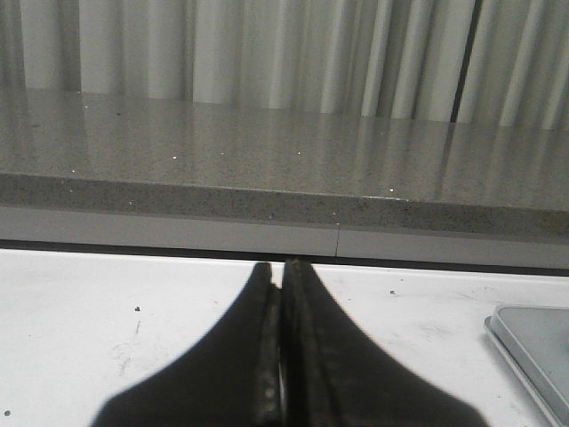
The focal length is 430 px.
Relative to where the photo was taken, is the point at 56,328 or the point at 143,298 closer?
the point at 56,328

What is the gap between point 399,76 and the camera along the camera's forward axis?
1.114m

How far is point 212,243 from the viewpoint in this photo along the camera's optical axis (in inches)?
21.65

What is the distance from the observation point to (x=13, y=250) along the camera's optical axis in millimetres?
527

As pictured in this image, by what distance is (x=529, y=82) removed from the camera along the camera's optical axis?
1139mm

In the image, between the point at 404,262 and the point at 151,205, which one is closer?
the point at 151,205

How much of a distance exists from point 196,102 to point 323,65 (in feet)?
1.075

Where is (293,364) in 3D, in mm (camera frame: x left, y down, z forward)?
(-2, 34, 86)

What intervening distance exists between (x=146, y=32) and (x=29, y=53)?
0.258 meters

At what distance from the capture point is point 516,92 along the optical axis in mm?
1124

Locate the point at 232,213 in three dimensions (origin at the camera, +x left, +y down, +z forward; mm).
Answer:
(64, 23, 528)

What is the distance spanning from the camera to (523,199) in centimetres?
56.9

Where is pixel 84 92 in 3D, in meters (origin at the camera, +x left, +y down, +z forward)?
(0.472, -0.239, 1.036)

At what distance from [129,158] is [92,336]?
26.6 centimetres

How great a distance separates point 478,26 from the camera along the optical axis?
1.077 m

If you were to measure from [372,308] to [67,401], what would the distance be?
0.975 ft

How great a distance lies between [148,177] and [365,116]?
698 mm

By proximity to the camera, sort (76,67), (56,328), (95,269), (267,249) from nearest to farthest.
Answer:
(56,328)
(95,269)
(267,249)
(76,67)

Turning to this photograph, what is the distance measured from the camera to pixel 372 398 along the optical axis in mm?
62

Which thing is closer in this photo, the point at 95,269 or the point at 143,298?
the point at 143,298

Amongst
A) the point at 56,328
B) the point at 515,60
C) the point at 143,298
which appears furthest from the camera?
the point at 515,60

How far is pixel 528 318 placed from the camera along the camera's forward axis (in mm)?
412

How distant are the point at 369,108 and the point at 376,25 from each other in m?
0.199
